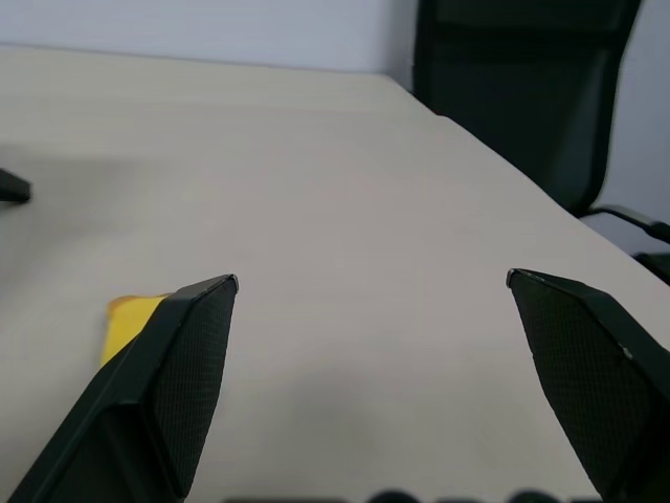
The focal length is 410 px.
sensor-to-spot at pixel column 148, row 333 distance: 2.7 inches
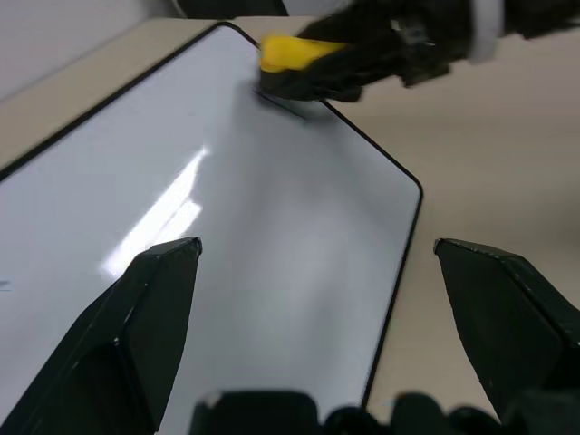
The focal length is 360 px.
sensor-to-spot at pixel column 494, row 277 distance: 3.0 inches
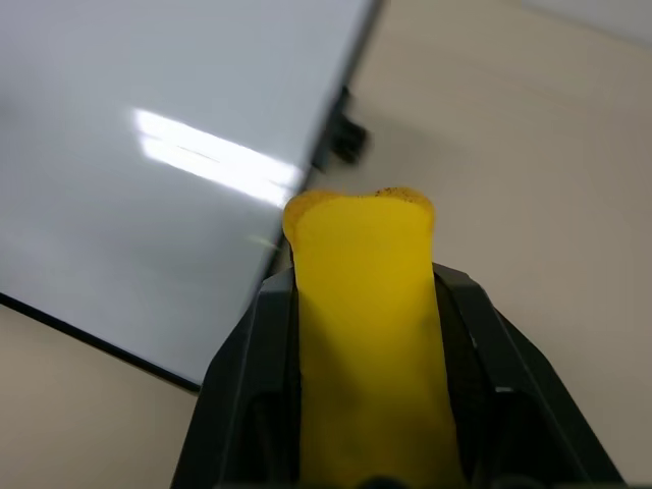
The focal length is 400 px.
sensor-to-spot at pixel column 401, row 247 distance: 3.4 inches
